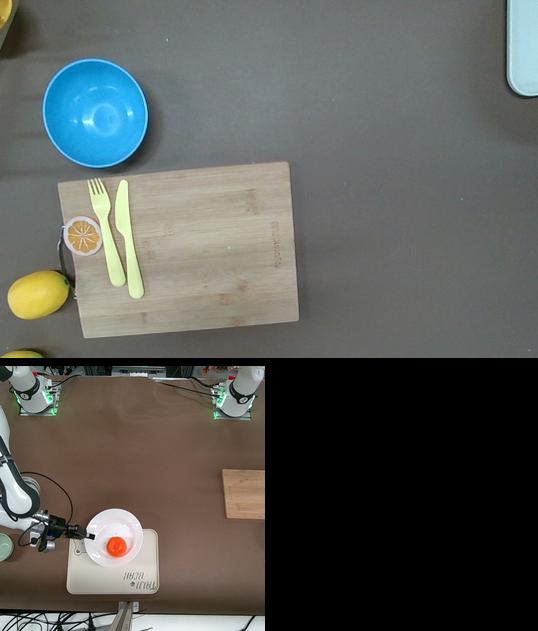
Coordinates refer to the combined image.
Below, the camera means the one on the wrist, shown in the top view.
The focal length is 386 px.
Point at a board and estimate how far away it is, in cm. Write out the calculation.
Pixel: (198, 250)
Edge pixels: (73, 260), (294, 241)
Span in the image = √((294 - 73)² + (260 - 241)²) = 222 px
True span ≈ 32.5 cm
Depth = focal length × true span / span in the image = 386 × 32.5 / 222 = 56.5 cm
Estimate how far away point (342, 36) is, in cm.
52.4
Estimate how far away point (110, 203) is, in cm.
54.9
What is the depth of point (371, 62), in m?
0.530
